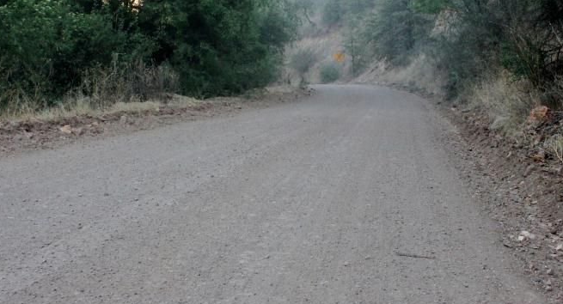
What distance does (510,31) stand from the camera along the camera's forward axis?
39.2ft

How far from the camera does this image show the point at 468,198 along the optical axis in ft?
21.3

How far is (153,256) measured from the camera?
4.38m

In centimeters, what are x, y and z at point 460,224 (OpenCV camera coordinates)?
(181, 74, 548)

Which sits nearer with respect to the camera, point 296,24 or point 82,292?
point 82,292

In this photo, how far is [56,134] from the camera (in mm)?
9569

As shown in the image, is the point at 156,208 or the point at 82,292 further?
the point at 156,208

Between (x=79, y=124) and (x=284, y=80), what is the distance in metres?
23.1

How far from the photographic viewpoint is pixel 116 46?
15.1m

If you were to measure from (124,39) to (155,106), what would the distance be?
324cm

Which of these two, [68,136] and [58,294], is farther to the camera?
[68,136]

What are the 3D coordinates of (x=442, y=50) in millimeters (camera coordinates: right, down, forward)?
(6897, -4368, 23235)

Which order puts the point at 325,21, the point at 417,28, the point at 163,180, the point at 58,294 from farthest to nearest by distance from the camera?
the point at 325,21, the point at 417,28, the point at 163,180, the point at 58,294

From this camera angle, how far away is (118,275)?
13.2 feet

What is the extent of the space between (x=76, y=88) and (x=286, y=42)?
53.8ft

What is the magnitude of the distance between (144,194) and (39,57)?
26.2ft

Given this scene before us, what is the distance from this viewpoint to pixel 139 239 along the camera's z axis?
475 cm

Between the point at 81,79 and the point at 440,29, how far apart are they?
23.4 m

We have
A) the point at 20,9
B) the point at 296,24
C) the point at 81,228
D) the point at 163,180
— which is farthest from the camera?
the point at 296,24

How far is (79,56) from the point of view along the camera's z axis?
1420 cm

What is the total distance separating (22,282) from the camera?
3.85m

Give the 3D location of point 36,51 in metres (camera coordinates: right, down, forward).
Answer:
(-5.38, -2.20, 12.16)

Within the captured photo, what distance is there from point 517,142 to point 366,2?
6026 centimetres
